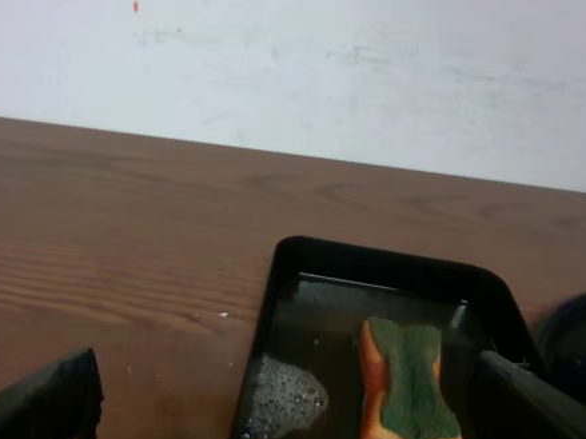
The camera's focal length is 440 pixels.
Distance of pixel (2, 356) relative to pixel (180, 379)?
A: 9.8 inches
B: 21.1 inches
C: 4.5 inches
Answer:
C: 4.5 inches
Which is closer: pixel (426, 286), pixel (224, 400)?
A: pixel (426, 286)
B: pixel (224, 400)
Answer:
B: pixel (224, 400)
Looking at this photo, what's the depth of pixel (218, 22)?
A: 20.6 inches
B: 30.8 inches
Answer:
A: 20.6 inches
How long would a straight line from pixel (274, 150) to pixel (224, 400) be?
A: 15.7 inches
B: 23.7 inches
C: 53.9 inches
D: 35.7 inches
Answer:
A: 15.7 inches
